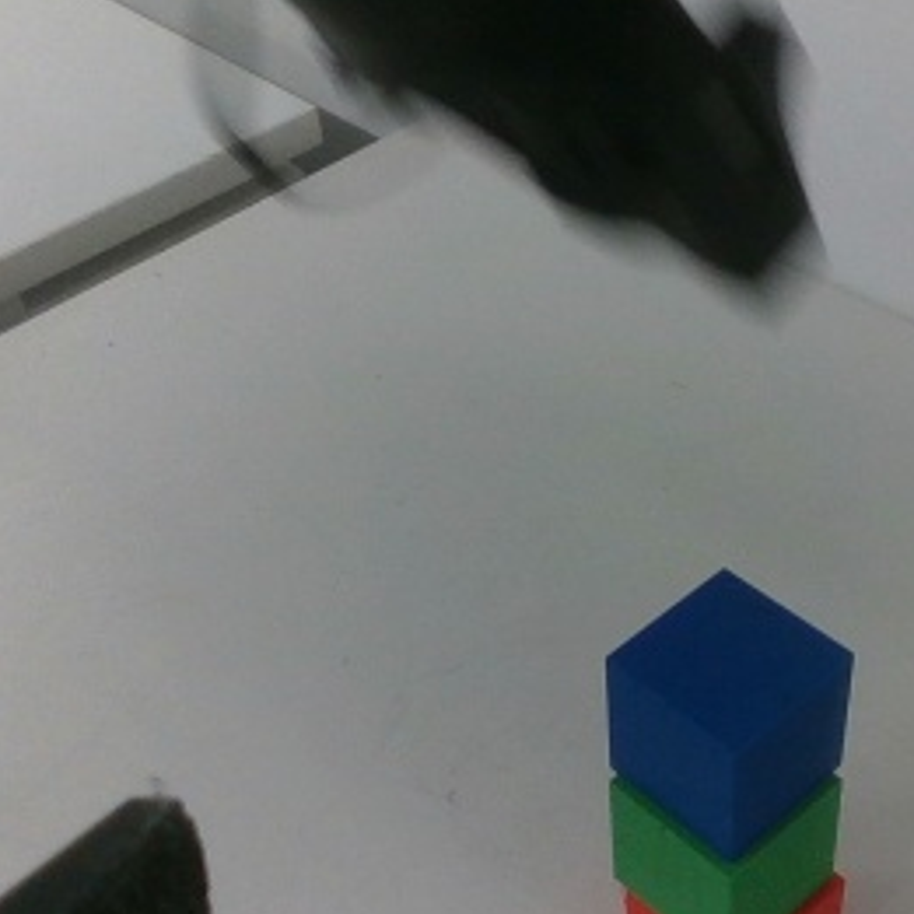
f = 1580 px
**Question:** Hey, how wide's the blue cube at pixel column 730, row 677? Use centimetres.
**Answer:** 6.7 centimetres

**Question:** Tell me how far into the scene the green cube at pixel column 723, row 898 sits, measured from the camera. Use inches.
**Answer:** 17.6 inches

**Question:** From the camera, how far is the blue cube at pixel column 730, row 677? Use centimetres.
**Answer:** 42.3 centimetres

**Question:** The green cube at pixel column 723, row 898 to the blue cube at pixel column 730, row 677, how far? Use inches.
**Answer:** 2.7 inches

